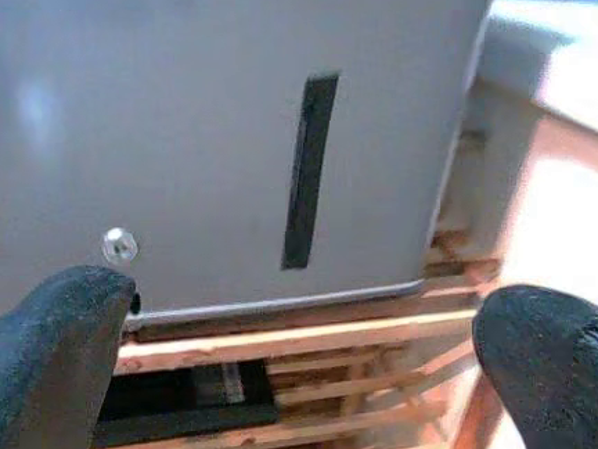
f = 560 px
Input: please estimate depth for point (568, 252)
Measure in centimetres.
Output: About 39.6 centimetres.
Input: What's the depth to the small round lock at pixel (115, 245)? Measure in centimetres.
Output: About 31.0 centimetres.
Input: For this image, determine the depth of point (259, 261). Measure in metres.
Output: About 0.346 metres.
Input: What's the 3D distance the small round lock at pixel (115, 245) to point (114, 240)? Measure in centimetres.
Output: About 0.4 centimetres.
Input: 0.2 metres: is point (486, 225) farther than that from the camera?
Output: Yep.
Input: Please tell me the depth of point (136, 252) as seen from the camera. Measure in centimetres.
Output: About 31.6 centimetres.
